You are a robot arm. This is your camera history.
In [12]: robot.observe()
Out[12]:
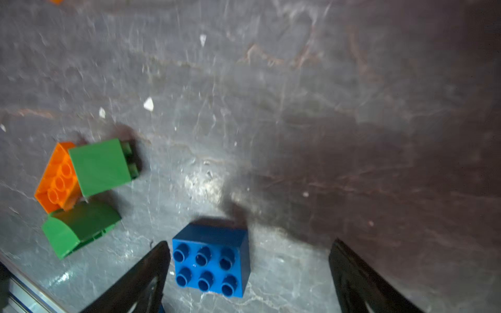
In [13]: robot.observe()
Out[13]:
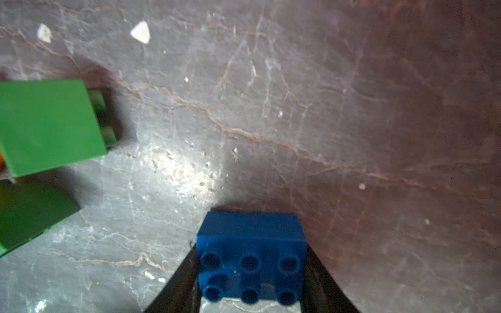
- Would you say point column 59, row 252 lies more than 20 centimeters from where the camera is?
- no
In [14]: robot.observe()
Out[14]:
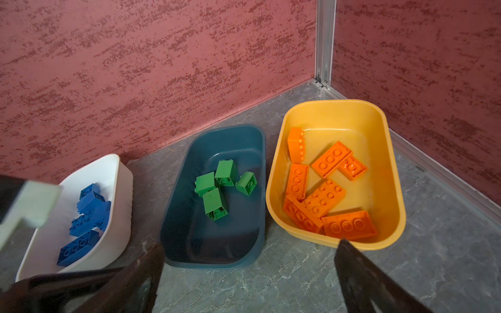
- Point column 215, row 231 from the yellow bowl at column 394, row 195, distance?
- 26.7 centimeters
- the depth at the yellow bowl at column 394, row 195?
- 21.5 centimeters
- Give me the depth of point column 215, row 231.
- 30.9 centimeters
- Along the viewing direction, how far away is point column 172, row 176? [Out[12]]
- 13.4 centimeters
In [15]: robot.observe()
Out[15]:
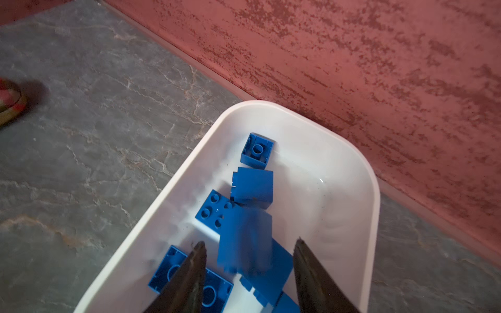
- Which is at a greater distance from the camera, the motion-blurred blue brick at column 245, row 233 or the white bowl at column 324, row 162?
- the white bowl
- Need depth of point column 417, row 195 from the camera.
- 24.3 centimeters
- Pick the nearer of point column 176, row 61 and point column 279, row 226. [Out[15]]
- point column 279, row 226
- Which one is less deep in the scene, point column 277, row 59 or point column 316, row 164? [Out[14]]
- point column 316, row 164
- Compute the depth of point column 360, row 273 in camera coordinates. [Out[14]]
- 7.3 centimeters
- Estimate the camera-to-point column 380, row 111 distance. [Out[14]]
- 29.1 centimeters
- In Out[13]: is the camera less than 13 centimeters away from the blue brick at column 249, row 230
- yes
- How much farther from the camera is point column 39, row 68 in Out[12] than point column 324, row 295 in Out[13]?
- 9.7 centimeters
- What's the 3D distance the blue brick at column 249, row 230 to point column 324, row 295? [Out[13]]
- 3.5 centimeters
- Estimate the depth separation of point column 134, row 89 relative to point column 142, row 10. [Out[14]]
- 8.0 centimeters
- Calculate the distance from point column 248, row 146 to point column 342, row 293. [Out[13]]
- 6.5 centimeters
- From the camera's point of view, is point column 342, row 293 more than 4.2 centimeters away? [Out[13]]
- yes
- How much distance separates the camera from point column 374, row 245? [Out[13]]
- 9.4 centimeters
